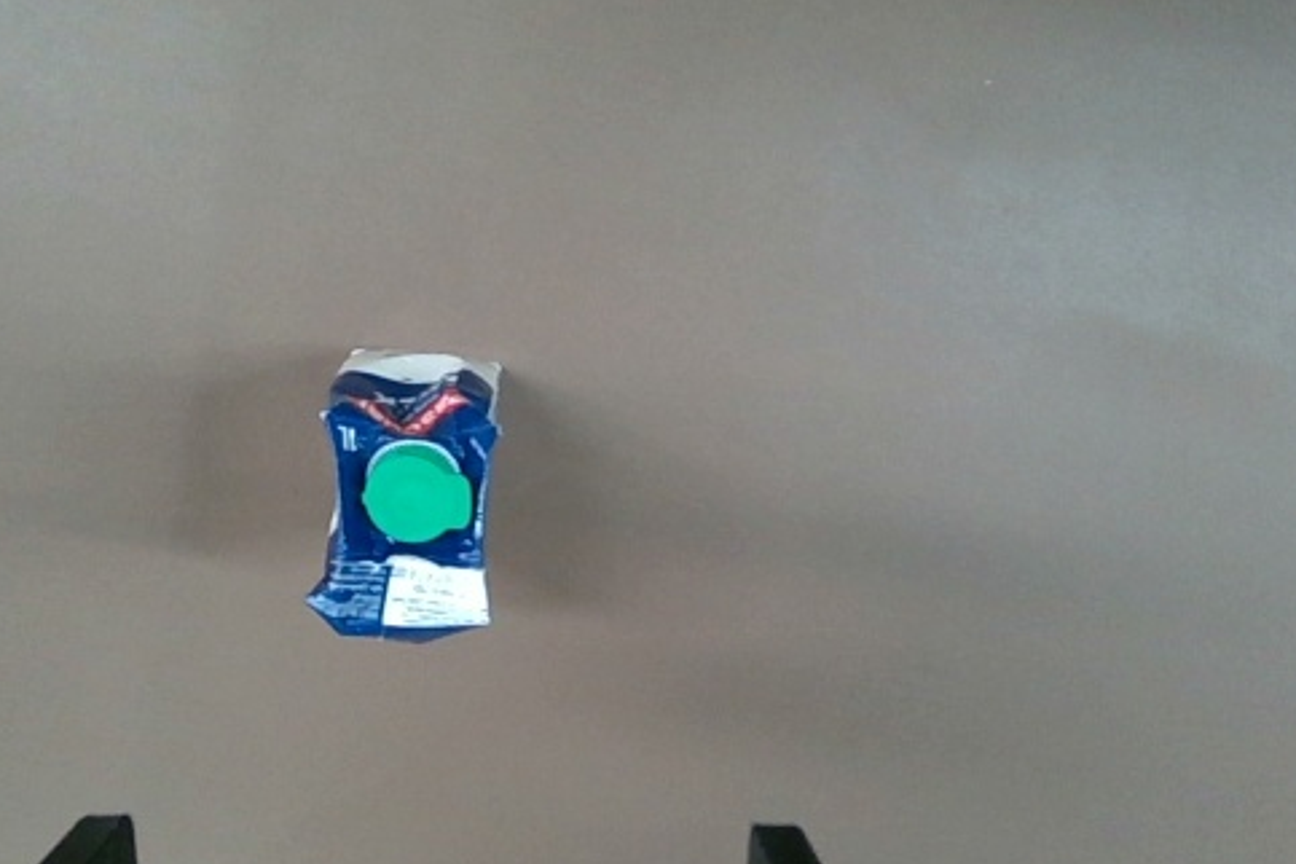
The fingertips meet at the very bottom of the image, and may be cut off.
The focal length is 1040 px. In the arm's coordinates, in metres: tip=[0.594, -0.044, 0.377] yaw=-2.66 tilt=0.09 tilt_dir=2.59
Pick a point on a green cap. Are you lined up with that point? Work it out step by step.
Green cap: pixel (417, 495)
Going straight down, the gripper lands at: (459, 544)
Error right in the image ≈ -0.013 m
Error up in the image ≈ 0.018 m
Image right, in the arm's axes = (cos(yaw), sin(yaw)) = (cos(-2.66), sin(-2.66)) = (-0.886, -0.463)
Image up, in the arm's axes = (-sin(yaw), cos(yaw)) = (0.463, -0.886)
Move = error right × image right + error up × image up = -0.013 × (-0.886, -0.463) + 0.018 × (0.463, -0.886) = (0.020, -0.010) m
Target = tip + move = (0.594, -0.044) + (0.020, -0.010) = (0.614, -0.054) m
Length of the move = √(0.020² + (-0.010)²) = 0.022 m
Lined up (within 0.02 m)? 0.022 ≥ 0.02, so no
